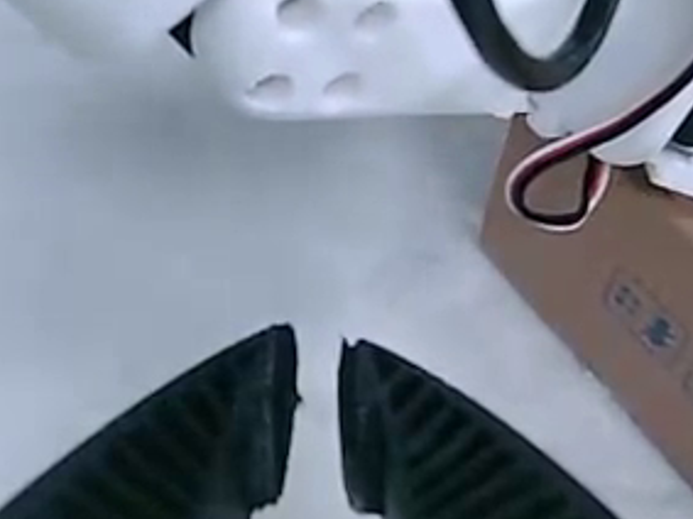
Q1. Report the depth value at point <270, 123>. Give it in meters.
A1. ~0.275m

Q2. is point <684, 272> closer than 0.39m to the camera
Answer yes or no.
A2. Yes

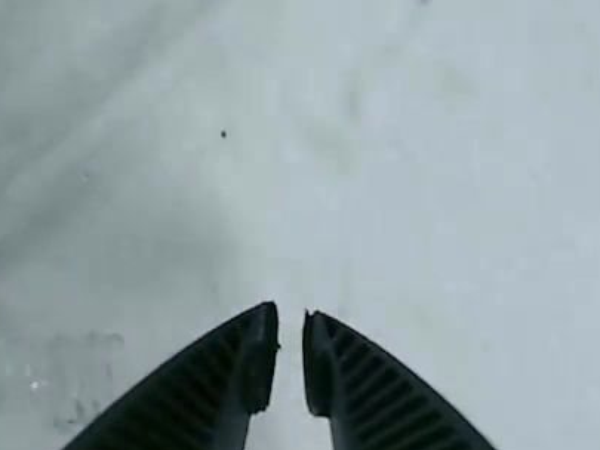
Q3. Report the depth value at point <368, 400>. Give it in meters.
A3. ~0.108m

Q4. is point <159, 65> closer than 0.3m to the camera
Answer yes or no.
A4. Yes

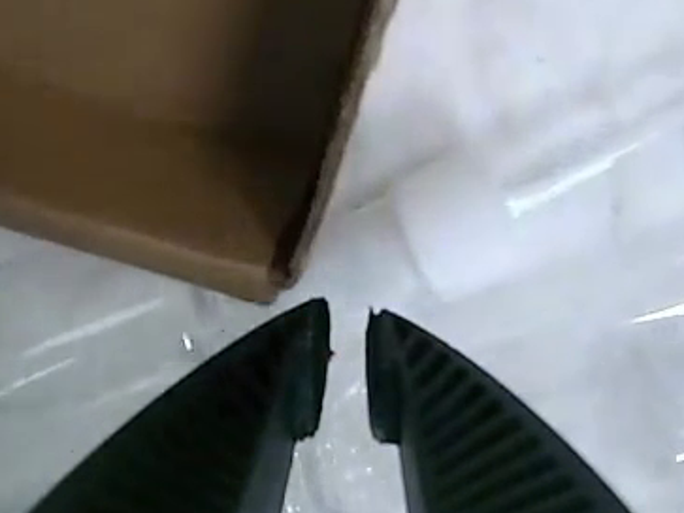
Q5. Report the depth value at point <602, 272>. Give it in meters.
A5. ~0.154m

Q6. is point <453, 16> closer than 0.36m to the camera
Answer yes or no.
A6. Yes

